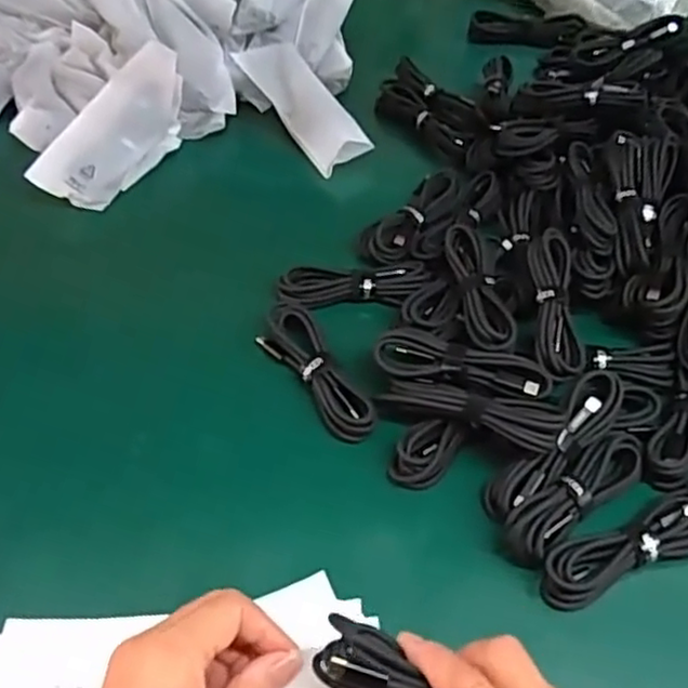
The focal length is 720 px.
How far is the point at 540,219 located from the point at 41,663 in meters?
0.45

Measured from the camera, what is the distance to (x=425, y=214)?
56.4 cm

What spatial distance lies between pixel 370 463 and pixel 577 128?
34.4 centimetres

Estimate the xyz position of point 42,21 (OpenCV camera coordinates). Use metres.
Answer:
(-0.274, -0.294, 0.653)

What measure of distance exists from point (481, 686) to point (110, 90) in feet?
1.66

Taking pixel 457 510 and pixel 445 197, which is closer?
pixel 457 510

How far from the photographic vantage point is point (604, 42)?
684 millimetres

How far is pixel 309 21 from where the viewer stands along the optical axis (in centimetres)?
68.1

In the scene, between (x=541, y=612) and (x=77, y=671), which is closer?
(x=77, y=671)

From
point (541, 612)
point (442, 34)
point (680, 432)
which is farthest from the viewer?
point (442, 34)

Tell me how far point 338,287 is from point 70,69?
324 millimetres

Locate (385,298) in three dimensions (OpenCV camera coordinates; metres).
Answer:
(0.030, -0.033, 0.520)

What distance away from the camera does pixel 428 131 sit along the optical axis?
634mm

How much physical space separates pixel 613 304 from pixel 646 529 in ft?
0.56

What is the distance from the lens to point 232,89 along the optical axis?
0.63 meters

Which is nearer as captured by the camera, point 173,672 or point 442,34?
point 173,672

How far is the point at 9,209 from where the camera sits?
1.875 ft

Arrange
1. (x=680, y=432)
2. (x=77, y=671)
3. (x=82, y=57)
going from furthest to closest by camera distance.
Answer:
(x=82, y=57) > (x=680, y=432) > (x=77, y=671)

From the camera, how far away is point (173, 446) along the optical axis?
453 mm

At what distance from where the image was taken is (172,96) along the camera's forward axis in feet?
1.96

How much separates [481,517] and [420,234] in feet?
0.74

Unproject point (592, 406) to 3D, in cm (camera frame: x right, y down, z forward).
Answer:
(15.4, 3.9, 44.4)

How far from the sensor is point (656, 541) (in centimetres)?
40.8
